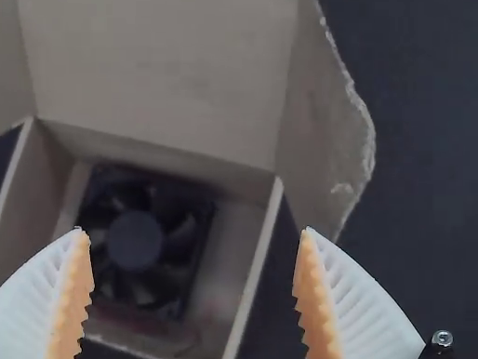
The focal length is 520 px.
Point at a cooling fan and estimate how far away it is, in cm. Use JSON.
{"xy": [139, 243], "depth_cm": 35.8}
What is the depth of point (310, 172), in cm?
24.6
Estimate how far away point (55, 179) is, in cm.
38.3
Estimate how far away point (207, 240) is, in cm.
38.5
